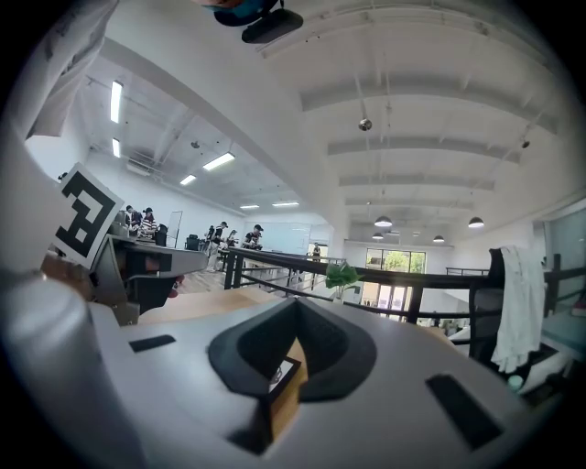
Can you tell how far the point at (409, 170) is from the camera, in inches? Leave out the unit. 123.1
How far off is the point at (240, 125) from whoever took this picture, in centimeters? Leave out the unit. 114.1
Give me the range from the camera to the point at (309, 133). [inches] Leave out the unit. 97.3
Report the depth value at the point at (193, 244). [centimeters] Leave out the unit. 427.5
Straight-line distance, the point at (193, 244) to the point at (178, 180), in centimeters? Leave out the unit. 279.8
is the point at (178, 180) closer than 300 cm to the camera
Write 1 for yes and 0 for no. 0
